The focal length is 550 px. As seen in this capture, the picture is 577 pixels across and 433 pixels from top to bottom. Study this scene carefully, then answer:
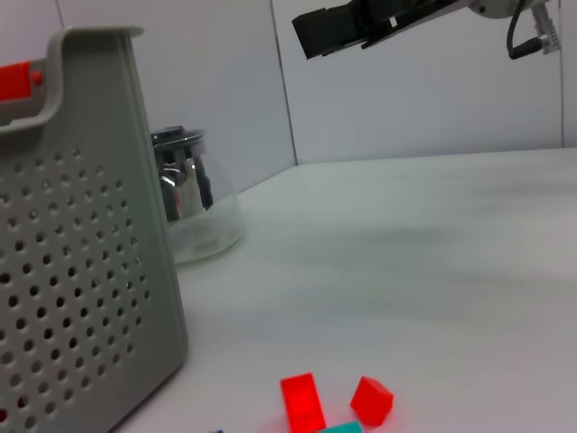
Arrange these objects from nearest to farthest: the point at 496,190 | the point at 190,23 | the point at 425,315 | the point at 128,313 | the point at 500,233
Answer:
the point at 128,313
the point at 425,315
the point at 500,233
the point at 496,190
the point at 190,23

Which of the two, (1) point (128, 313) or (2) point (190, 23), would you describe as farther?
(2) point (190, 23)

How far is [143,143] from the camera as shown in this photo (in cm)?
29.3

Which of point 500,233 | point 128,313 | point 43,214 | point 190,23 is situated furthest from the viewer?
point 190,23

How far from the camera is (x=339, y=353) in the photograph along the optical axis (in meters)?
0.324

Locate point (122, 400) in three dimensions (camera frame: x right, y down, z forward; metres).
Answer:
(-0.081, 0.090, 0.279)

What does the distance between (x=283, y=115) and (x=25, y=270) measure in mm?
679

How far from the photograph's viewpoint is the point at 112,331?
27.2 cm

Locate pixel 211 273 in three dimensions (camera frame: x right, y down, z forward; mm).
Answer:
(-63, 47, 484)

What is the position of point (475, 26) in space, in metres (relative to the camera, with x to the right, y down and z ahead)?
(0.254, -0.257, 0.732)

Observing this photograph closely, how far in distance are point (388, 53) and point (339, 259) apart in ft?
1.429

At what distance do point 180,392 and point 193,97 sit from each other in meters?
0.464

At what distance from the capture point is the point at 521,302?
0.346m

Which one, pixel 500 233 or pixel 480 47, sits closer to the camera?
pixel 500 233

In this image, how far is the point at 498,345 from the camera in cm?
30.5

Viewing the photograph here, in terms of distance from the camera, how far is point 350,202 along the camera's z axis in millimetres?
633

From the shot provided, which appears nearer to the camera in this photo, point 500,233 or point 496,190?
point 500,233

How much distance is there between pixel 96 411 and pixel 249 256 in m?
0.262

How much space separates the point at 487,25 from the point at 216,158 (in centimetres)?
39.5

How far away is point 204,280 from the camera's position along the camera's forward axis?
47.3 cm

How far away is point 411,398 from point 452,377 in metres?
0.027

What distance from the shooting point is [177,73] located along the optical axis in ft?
2.204

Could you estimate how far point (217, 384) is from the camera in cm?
31.3
